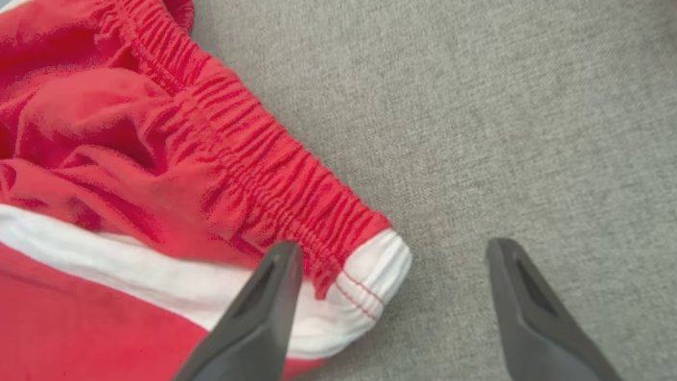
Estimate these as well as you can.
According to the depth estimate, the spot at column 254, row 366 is 3.1 inches from the camera.
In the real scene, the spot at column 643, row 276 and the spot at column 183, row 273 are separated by 4.6 inches, point to point.
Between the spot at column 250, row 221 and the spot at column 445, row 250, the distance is 2.0 inches.
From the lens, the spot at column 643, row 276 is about 3.8 inches away.
